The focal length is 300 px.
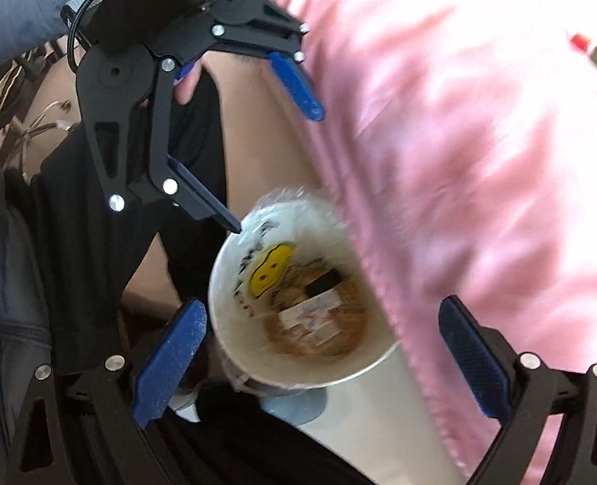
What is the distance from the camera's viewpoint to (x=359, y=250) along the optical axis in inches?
9.63

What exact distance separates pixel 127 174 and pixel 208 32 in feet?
0.29

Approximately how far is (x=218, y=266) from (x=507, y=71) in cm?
36.1

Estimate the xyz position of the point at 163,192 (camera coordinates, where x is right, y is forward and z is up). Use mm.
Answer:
(-65, 128, 22)

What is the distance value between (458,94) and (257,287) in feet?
1.39

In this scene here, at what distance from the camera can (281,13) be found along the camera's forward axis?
153 millimetres

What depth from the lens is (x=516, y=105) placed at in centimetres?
11.5

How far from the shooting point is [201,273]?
47.6 cm

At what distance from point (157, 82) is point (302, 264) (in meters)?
0.46

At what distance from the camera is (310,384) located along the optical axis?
0.30 metres

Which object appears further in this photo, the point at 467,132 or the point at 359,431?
the point at 359,431

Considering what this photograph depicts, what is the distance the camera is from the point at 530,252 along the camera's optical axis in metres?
0.11

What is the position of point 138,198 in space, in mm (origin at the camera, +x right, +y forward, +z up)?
(-77, 124, 19)

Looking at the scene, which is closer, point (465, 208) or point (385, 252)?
point (465, 208)

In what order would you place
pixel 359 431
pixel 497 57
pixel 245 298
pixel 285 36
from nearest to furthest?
pixel 497 57
pixel 285 36
pixel 245 298
pixel 359 431

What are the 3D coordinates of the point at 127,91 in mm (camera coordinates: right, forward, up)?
(-81, 106, 68)

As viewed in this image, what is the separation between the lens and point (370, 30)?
0.17 meters

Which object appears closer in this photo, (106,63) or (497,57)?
(106,63)

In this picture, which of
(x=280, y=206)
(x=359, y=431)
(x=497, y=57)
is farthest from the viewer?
(x=359, y=431)

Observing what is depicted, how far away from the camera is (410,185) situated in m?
0.16

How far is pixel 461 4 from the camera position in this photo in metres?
0.16

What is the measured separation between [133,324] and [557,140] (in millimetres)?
521

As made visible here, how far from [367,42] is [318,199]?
21.2cm
